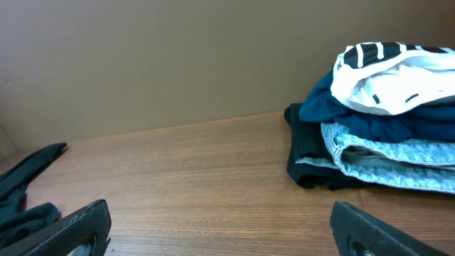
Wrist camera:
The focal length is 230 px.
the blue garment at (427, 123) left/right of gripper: right
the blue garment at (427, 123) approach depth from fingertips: 21.4 cm
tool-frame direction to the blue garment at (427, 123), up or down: down
